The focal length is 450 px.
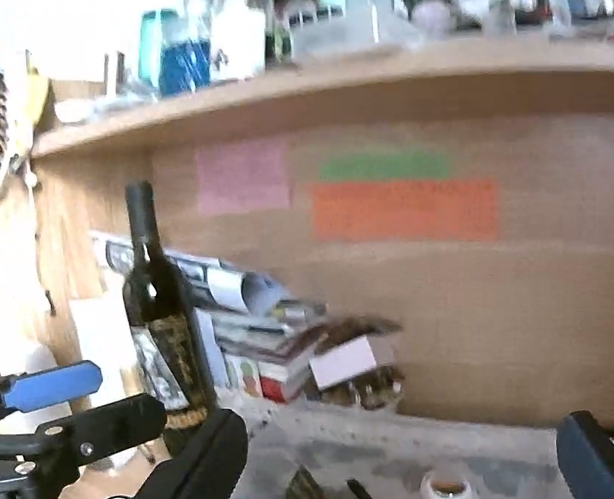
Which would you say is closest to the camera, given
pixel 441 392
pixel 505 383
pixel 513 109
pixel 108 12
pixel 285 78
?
pixel 285 78

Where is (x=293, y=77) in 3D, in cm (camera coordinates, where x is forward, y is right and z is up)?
(26.0, -1.2, 10.4)

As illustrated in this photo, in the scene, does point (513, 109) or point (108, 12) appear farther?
point (108, 12)

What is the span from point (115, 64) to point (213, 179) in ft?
0.697

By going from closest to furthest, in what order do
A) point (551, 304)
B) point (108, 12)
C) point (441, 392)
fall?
point (551, 304) → point (441, 392) → point (108, 12)

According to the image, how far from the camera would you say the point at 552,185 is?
381 millimetres

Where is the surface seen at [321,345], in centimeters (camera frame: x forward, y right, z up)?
(46.2, 1.4, -10.0)

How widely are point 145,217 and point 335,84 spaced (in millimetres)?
241

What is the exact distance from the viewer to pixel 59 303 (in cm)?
48.3

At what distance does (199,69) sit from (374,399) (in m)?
0.350

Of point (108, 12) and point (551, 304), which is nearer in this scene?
point (551, 304)

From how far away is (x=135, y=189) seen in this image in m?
0.404

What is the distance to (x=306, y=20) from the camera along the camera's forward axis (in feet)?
1.157

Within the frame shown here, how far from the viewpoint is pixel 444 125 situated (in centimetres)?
42.2

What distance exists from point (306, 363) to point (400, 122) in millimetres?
269

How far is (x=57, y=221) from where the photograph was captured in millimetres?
484

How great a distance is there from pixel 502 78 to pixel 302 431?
368 millimetres

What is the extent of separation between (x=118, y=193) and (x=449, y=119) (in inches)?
16.70

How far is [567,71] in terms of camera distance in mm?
194

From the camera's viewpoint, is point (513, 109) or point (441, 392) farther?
point (441, 392)

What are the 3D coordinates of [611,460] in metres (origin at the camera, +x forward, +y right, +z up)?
(0.070, 0.062, -0.044)

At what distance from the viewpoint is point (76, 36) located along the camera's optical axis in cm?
55.5

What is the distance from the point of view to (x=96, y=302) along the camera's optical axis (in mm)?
479
